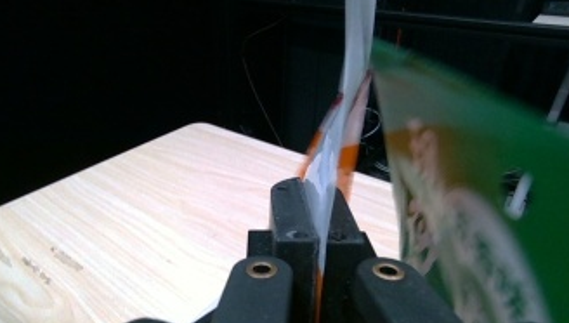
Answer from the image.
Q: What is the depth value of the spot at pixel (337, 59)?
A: 129 cm
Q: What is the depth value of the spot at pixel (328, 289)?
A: 8 cm
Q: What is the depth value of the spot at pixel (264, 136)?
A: 153 cm
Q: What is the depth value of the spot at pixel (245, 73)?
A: 140 cm
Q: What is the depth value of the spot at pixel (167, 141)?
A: 56 cm
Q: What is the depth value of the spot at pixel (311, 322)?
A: 8 cm
